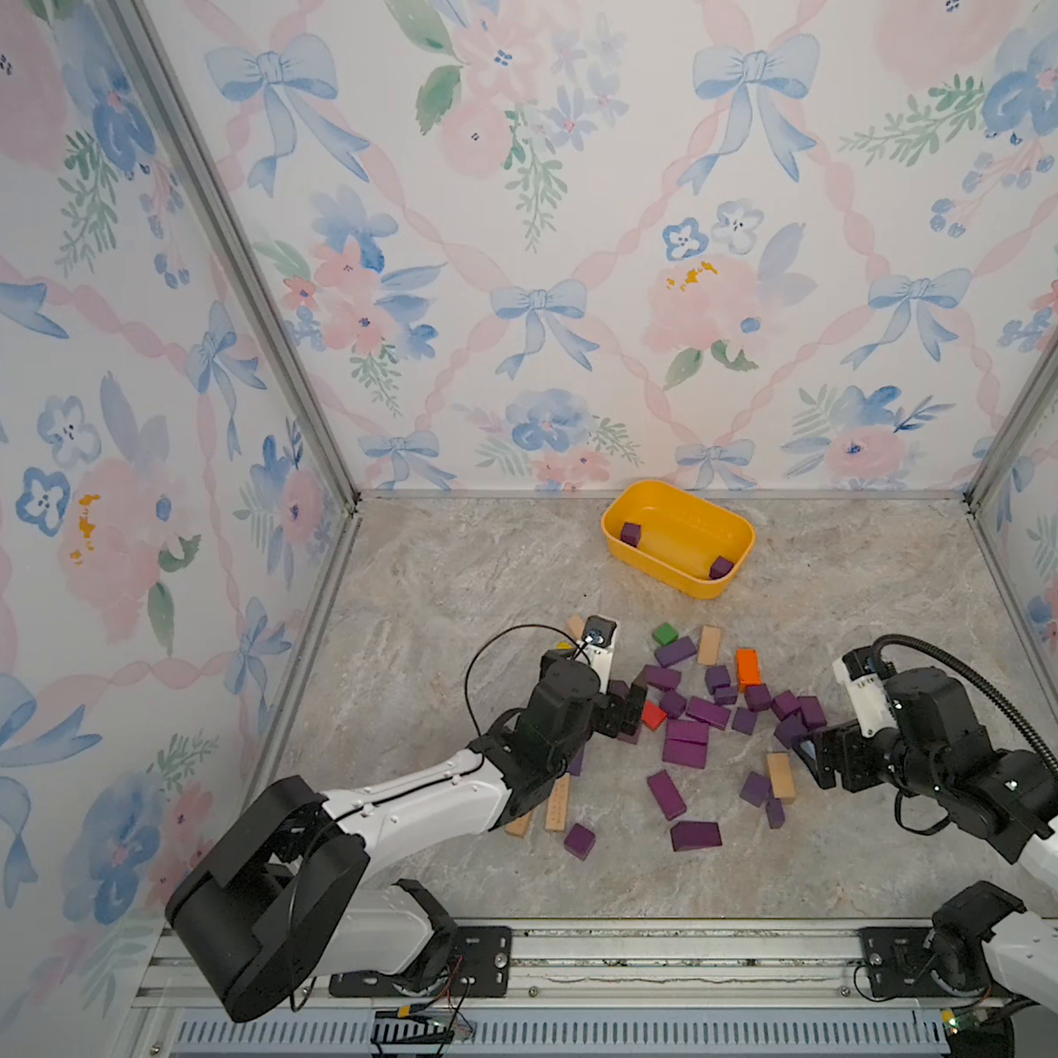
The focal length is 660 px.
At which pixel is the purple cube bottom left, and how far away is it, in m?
(579, 839), 0.825 m
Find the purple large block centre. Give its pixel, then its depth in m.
(683, 743), 0.921 m
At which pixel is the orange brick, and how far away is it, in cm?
(748, 663), 99.5 cm
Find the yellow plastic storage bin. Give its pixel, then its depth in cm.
(683, 532), 116.6 cm
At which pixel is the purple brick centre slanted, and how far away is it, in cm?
(701, 711), 95.6 cm
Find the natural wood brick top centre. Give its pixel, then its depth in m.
(709, 645), 1.024 m
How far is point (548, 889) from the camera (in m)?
0.81
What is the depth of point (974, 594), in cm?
109.4
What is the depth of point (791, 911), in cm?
79.8
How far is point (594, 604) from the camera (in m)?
1.08
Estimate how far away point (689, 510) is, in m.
1.15
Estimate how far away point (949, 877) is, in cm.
82.3
